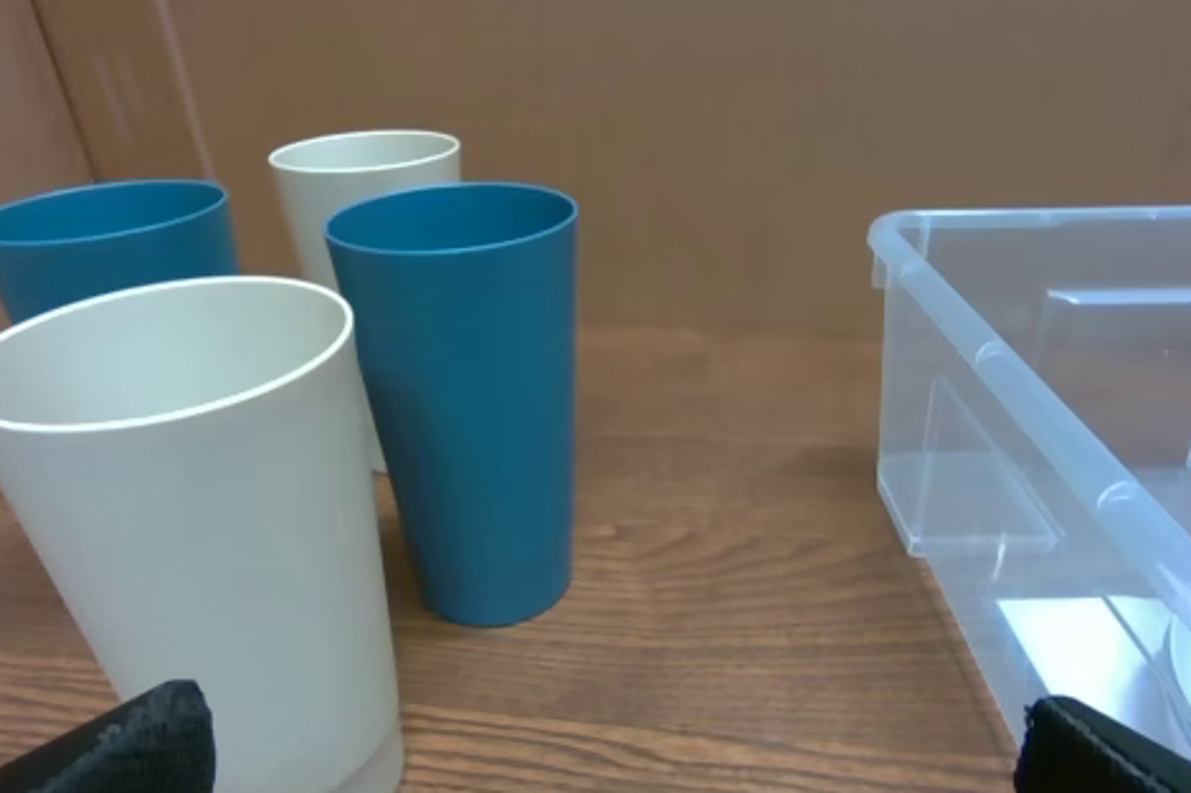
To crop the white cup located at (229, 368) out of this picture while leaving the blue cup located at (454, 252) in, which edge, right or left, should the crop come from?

left

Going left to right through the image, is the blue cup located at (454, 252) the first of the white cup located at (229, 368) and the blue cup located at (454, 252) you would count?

no

